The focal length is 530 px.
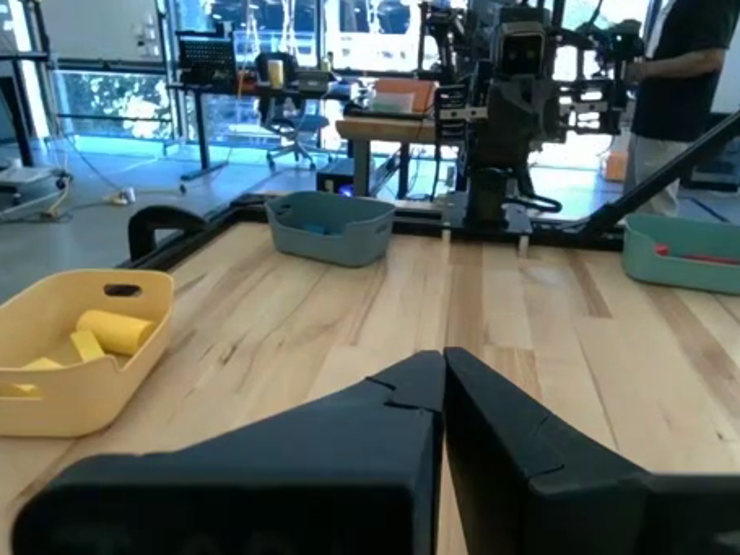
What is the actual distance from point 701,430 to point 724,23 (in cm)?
213.3

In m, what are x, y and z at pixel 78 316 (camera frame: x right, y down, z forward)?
(-0.249, 0.034, 0.459)

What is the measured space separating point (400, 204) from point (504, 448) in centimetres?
84.0

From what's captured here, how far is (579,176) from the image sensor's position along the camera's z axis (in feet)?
12.895

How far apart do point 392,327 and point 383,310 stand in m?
0.037

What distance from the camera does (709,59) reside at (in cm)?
190.8

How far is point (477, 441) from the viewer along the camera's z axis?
0.075 meters

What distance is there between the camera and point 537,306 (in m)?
0.546

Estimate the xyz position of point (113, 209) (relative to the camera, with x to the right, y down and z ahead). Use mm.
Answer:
(-1757, -468, 3673)

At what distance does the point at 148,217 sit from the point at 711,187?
4820 millimetres

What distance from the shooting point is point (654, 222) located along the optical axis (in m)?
0.651

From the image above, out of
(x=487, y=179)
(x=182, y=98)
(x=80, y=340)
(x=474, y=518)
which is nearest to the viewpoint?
(x=474, y=518)

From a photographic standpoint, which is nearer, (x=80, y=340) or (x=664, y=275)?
(x=80, y=340)

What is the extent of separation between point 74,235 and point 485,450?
364.1 cm

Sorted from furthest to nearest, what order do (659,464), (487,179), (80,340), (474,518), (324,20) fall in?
(324,20) > (487,179) > (80,340) > (659,464) > (474,518)

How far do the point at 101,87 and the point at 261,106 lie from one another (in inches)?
55.51

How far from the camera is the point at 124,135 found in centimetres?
477.8

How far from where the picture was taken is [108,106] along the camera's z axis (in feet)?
15.344

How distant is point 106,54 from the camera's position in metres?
4.526

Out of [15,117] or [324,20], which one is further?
[324,20]

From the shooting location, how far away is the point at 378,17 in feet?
13.658

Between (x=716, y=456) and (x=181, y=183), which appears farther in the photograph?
(x=181, y=183)

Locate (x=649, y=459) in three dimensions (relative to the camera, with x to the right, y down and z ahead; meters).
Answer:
(0.183, 0.119, 0.334)
